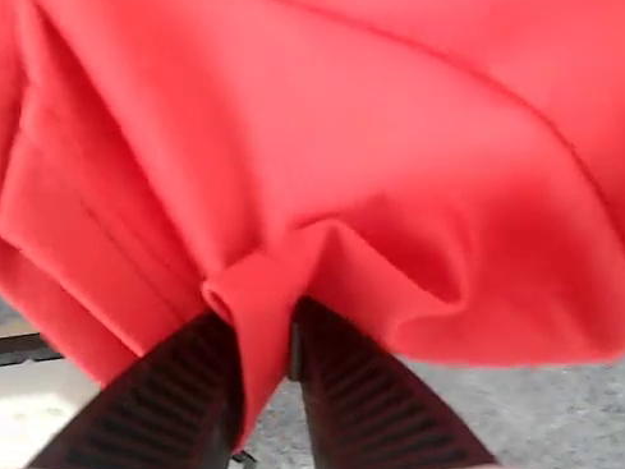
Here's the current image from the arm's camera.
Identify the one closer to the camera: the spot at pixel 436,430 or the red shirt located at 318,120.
the spot at pixel 436,430

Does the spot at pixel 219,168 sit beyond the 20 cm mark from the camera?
no

